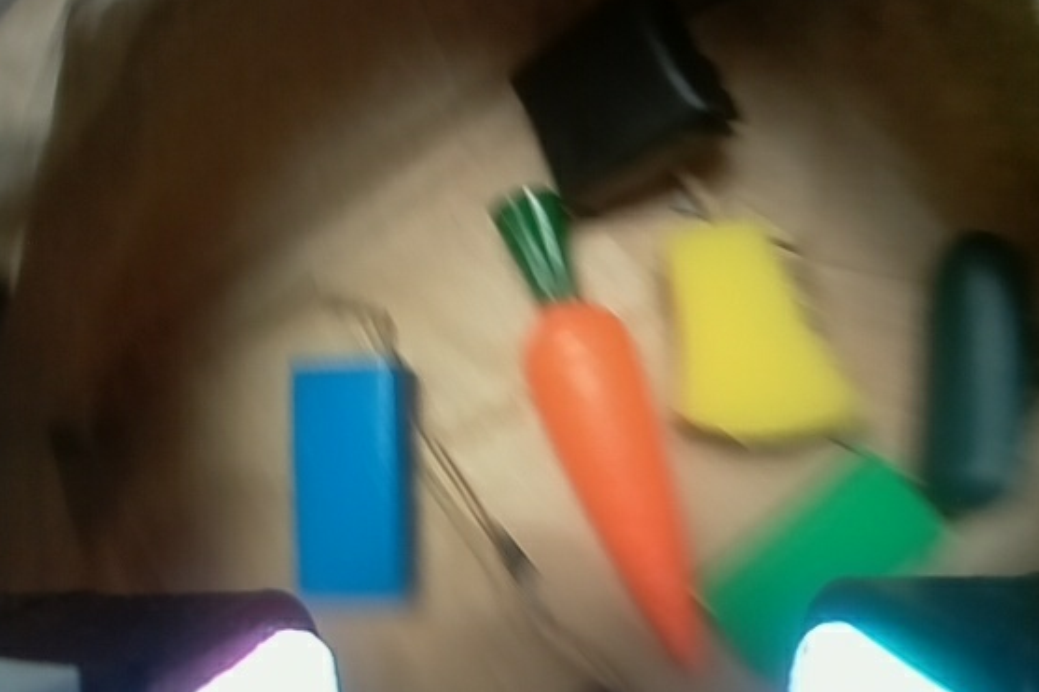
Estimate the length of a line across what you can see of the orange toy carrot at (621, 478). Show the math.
Real size ≈ 13.0 cm
Endpoints: (518, 193), (690, 667)
Size in pixels = √((690 - 518)² + (667 - 193)²) = 504 px
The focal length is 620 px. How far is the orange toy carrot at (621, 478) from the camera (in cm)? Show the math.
Distance from the camera = focal length · real size / size in pixels = 620 · 13.0 / 504 = 16.0 cm
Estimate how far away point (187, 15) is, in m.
0.117
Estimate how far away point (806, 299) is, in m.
0.171
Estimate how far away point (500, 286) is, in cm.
17.6
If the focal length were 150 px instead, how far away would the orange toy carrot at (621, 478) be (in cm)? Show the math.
Distance from the camera = focal length · real size / size in pixels = 150 · 13.0 / 504 = 3.9 cm
